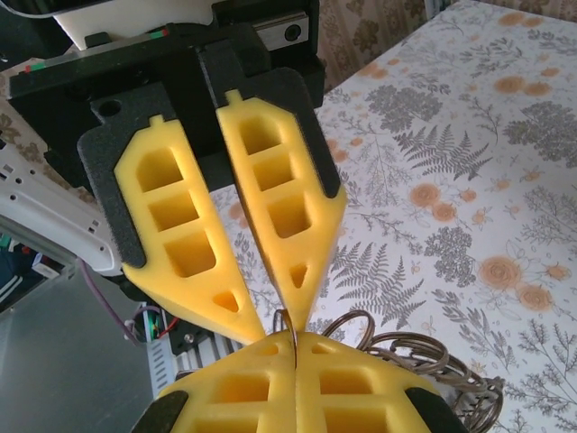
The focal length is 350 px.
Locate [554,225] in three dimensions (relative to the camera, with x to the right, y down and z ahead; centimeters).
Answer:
(30.6, 1.0, 40.4)

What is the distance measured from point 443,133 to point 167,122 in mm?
544

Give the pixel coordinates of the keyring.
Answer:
(287, 316)

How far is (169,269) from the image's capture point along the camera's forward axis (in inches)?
3.37

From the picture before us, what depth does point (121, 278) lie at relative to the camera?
0.465 m

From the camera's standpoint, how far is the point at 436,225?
46.7 centimetres

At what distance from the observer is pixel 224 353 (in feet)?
1.638

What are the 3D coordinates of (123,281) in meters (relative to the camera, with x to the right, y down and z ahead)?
(-0.227, 0.089, 0.473)

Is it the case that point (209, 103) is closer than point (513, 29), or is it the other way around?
point (209, 103)

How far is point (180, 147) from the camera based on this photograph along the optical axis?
0.092 m

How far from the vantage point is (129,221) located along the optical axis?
8.7 centimetres

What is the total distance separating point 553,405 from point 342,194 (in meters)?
0.362

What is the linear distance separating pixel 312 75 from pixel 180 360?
0.505 m

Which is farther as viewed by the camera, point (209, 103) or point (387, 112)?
point (387, 112)

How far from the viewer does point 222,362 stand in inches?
2.90

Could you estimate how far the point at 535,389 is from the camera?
0.329 metres

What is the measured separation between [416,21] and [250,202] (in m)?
0.908

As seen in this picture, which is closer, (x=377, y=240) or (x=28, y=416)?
(x=377, y=240)
